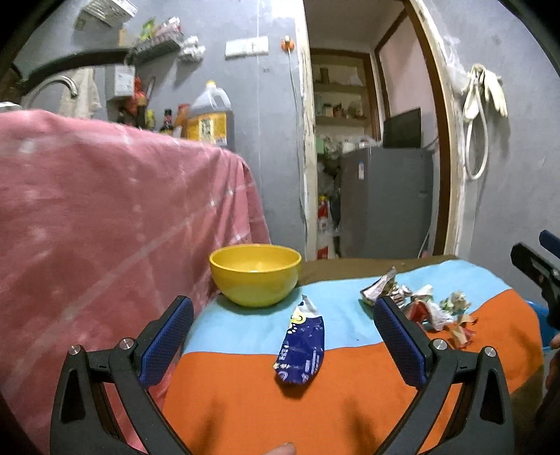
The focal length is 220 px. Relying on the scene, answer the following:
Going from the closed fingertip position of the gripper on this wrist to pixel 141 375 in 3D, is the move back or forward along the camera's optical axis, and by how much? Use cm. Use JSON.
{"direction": "back", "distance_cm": 7.8}

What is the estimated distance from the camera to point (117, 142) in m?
0.12

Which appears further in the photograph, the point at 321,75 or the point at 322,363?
the point at 321,75

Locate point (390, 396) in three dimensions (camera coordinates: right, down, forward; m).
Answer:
(0.094, 0.139, 0.128)

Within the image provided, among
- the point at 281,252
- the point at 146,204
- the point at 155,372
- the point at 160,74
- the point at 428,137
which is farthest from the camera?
the point at 428,137

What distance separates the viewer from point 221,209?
412 mm

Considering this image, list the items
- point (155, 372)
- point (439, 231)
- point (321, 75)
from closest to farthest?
point (155, 372), point (439, 231), point (321, 75)

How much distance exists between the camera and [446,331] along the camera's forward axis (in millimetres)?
185

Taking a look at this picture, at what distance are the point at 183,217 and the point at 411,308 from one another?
306 mm

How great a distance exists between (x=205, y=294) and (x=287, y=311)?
14.1 centimetres

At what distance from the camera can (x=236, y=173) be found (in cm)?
50.3

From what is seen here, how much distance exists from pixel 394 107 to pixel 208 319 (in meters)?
2.01

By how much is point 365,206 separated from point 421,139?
0.63 metres

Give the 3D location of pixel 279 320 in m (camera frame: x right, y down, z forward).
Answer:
(-0.002, 0.109, 0.263)

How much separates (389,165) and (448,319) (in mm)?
1088

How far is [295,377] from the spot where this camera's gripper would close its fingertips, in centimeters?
7.7

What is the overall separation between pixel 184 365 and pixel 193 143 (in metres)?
0.31

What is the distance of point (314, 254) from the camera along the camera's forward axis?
0.83 m

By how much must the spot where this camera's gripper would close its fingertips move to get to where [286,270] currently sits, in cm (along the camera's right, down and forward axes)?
(0.8, 0.9, 14.3)

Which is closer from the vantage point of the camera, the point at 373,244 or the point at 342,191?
the point at 373,244

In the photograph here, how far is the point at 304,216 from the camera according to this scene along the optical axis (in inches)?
30.89

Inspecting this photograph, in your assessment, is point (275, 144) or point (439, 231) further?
point (439, 231)

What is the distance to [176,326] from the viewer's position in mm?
88

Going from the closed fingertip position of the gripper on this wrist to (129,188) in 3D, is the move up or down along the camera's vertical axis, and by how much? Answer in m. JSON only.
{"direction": "up", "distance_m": 0.076}

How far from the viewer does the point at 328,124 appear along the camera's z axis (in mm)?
1873

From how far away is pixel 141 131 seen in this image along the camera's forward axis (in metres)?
0.16

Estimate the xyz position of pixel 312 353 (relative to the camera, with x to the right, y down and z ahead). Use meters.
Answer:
(0.029, 0.111, 0.180)
